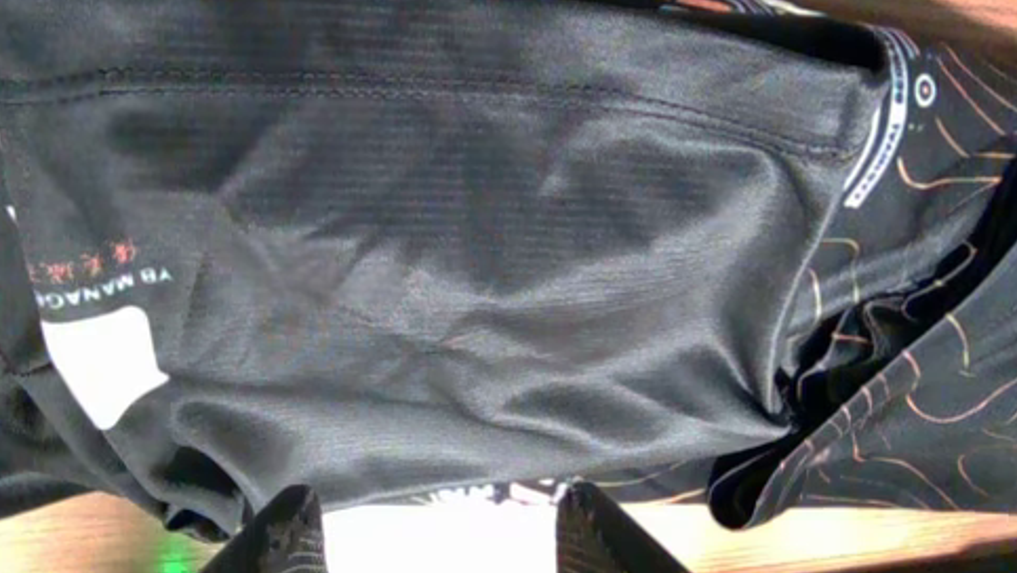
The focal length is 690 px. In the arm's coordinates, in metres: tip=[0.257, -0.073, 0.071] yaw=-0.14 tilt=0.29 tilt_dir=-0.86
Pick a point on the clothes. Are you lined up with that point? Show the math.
Clothes: pixel (436, 258)
Where the gripper would land: (364, 222)
Offset right in the picture ≈ 0.017 m
Offset up in the picture ≈ -0.010 m
Picture right, in the arm's axes = (cos(yaw), sin(yaw)) = (cos(-0.14), sin(-0.14)) = (0.990, -0.140)
Picture up, in the arm's axes = (-sin(yaw), cos(yaw)) = (0.140, 0.990)
Move = offset right * picture right + offset up * picture up = 0.017 * (0.990, -0.140) + (-0.010) * (0.140, 0.990) = (0.015, -0.012) m
New position = tip + move = (0.257, -0.073) + (0.015, -0.012) = (0.272, -0.085) m
Distance to move = sqrt(0.015^2 + (-0.012)^2) = 0.019 m
Lined up (within 0.02 m)? 0.019 < 0.02, so yes
